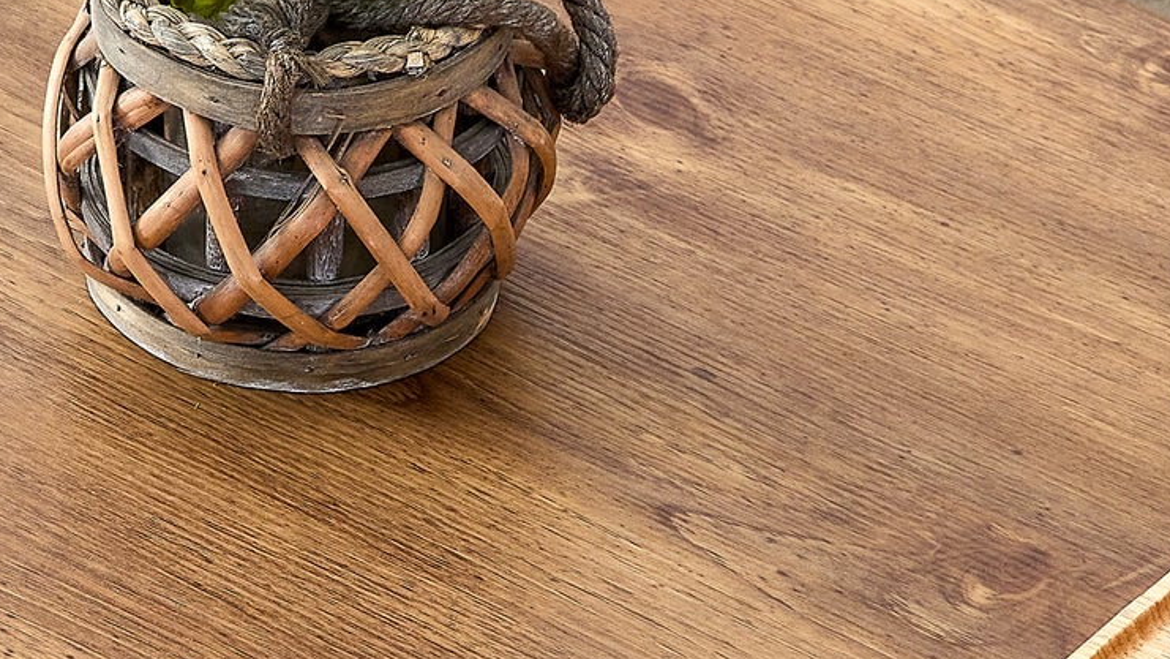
Which is nearer in depth, the braided rope trim located at (253, 54) or the spot at pixel (847, 81)?

That's the braided rope trim located at (253, 54).

Depth of the rope handle located at (479, 8) from the viewer? No need to be exact.

It's 1.5 metres away.

What's the distance to the woven rattan basket located at (315, 171) from the camera position? No need to be exact.

Close to 1.5 metres.

Along the viewing direction, how far away is the spot at pixel (581, 490)? No need to be exact.

Somewhere near 1.6 metres.

what is distance of the spot at pixel (286, 571) to the camera
No need to be exact.

Maybe 1.5 metres.

What's the distance to the spot at pixel (692, 166) from the camera position? No need to be exact.

It's about 1.7 metres away.

